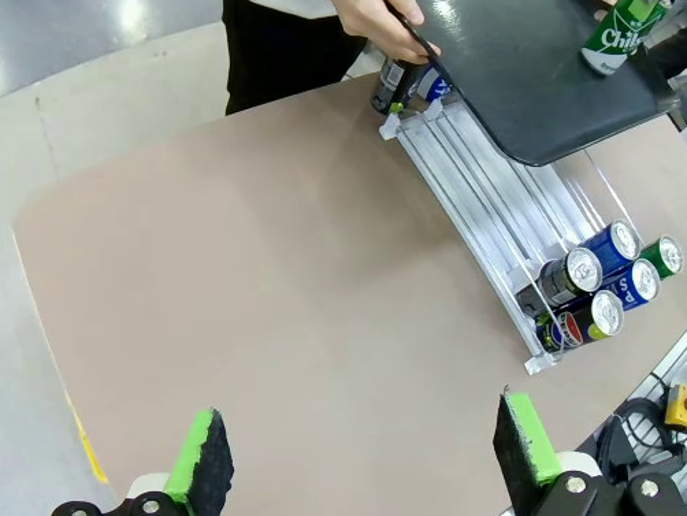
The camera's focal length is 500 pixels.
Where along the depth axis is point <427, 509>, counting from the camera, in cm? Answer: 49.9cm.
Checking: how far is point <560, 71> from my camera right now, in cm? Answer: 50.2cm.
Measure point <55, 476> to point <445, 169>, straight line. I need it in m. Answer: 1.243m.
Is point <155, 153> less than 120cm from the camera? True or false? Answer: True.
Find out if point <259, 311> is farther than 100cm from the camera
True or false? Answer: False.
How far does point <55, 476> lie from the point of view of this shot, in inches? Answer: 43.1in.
